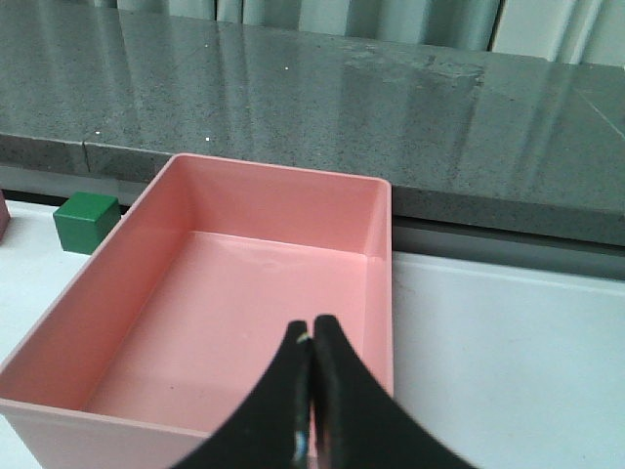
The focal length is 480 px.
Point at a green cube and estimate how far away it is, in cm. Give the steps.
Pixel: (85, 219)
Endpoints: (86, 192), (86, 253)
Size in pixels = 253 − 192 = 61 px
Real size ≈ 6.8 cm
Depth = focal length × real size ÷ size in pixels = 480 × 6.8 ÷ 61 = 53.5 cm
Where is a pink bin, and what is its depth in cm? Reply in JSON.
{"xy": [230, 249], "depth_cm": 54.5}
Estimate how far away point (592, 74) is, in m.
0.942
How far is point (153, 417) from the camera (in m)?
0.371
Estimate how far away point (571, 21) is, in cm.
96.6
